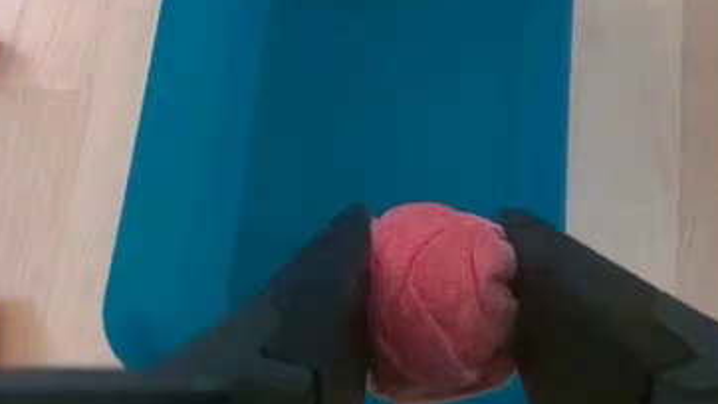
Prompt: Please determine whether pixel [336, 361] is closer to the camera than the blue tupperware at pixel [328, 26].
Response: Yep

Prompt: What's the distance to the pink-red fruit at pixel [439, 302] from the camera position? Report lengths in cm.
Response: 9.0 cm

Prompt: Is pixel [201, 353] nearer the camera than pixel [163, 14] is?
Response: Yep

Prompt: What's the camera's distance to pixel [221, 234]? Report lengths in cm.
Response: 24.6 cm

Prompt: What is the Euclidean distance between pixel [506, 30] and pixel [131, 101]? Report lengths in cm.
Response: 15.9 cm

